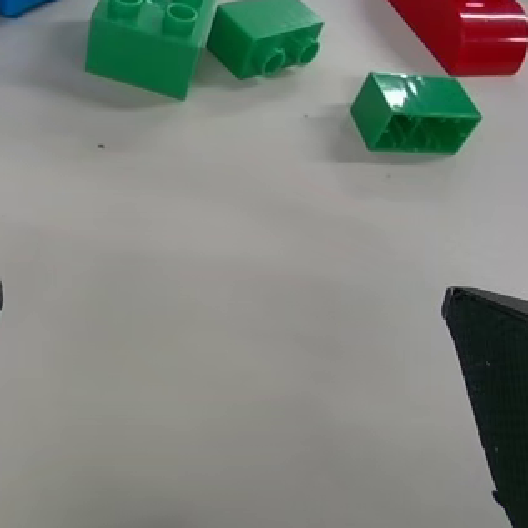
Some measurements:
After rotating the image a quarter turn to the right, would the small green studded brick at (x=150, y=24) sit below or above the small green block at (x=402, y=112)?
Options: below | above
above
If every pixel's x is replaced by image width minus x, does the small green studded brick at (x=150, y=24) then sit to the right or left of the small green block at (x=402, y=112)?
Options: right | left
right
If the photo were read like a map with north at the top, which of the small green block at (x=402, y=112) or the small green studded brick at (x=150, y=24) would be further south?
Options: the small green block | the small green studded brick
the small green block
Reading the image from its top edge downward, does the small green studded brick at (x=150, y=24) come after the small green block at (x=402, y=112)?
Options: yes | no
no
